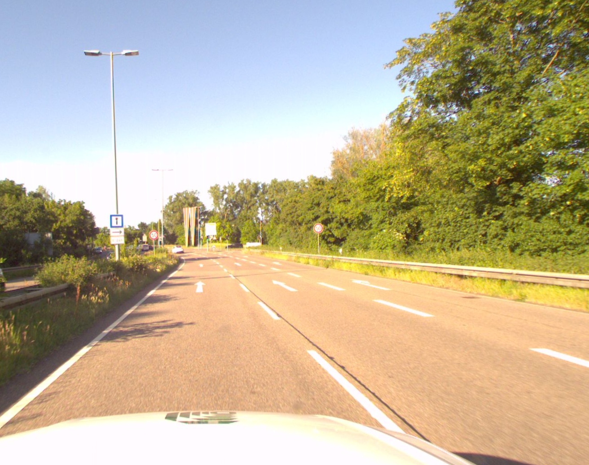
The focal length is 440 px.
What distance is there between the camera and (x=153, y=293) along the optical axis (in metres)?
14.2

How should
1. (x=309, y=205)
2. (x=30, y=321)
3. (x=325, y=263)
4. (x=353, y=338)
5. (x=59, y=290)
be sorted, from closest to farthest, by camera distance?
(x=30, y=321)
(x=353, y=338)
(x=59, y=290)
(x=325, y=263)
(x=309, y=205)

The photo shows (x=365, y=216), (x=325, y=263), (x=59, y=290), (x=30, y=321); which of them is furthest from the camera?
(x=365, y=216)

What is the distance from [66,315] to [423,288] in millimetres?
12632

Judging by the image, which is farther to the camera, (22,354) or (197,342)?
(197,342)

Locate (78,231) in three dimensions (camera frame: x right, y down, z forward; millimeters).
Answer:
(-30073, -256, 55661)

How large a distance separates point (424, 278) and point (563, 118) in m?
7.14

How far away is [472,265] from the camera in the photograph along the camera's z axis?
1606cm

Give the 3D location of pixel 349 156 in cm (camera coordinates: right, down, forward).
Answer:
(676, -1040, 6426)

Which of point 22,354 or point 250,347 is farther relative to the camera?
point 250,347

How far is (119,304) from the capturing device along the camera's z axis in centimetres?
1118

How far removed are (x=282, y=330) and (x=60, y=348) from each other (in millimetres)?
3913

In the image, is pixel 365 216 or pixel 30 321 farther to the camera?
pixel 365 216

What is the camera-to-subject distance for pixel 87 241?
69.3 meters

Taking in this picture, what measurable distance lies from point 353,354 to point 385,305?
5.57 m

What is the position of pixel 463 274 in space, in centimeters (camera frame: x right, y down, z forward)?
(554, 145, 1669)

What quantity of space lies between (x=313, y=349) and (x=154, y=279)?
15115 millimetres

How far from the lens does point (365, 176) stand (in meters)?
34.9

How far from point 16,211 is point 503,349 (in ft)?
248

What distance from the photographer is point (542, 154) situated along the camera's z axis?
62.9 feet

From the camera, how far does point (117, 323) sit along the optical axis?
27.6 ft

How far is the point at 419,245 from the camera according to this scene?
2937cm

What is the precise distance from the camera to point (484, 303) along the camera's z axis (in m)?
12.8
